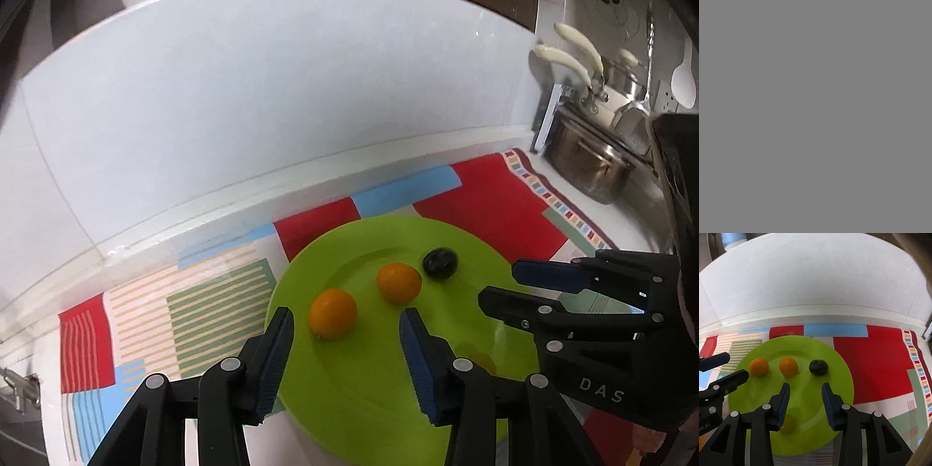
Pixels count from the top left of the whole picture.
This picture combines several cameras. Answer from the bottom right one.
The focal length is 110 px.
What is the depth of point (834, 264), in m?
0.153
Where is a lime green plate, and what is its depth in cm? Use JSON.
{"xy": [761, 399], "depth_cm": 16.7}
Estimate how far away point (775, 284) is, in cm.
19.3
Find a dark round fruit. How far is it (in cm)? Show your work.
Pixel: (818, 367)
Edge pixels: (808, 368), (828, 368)
Apparent span = 828 − 808 = 20 px
Physical span ≈ 3.2 cm
Distance = focal length × physical span ÷ apparent span = 110 × 3.2 ÷ 20 = 17.6 cm
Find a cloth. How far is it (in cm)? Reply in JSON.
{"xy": [876, 362], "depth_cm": 19.3}
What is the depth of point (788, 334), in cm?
24.9
